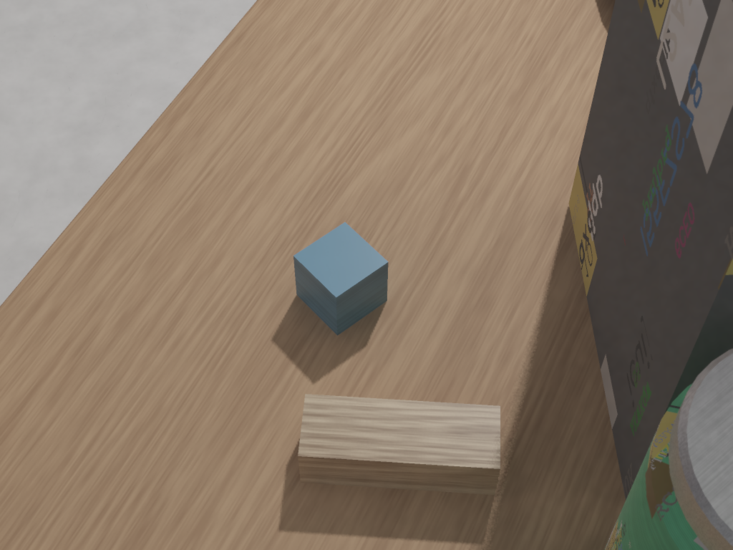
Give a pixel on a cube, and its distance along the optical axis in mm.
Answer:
(341,278), 469 mm

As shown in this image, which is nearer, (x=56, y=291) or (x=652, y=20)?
(x=652, y=20)

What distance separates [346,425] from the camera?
1.425 ft

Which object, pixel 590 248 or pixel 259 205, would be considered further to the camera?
pixel 259 205

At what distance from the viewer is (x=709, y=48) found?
326mm

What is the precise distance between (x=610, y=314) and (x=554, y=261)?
0.202 feet

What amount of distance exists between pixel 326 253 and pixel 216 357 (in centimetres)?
6.6

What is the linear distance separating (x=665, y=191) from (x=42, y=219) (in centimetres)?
123.4

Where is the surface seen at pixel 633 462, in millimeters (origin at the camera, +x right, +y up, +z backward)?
(102, -72, -426)

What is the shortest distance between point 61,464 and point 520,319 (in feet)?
0.67

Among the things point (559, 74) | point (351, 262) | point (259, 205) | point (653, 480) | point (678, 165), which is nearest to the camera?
point (653, 480)

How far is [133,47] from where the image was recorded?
5.534 ft

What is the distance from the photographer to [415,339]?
0.49m

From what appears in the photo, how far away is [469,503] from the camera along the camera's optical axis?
439 mm

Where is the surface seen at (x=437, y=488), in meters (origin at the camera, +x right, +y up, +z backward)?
(0.028, -0.084, -0.440)

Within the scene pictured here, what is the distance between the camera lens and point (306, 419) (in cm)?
43.6

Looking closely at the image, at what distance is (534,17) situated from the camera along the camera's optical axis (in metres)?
0.61

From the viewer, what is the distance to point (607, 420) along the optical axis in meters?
0.46
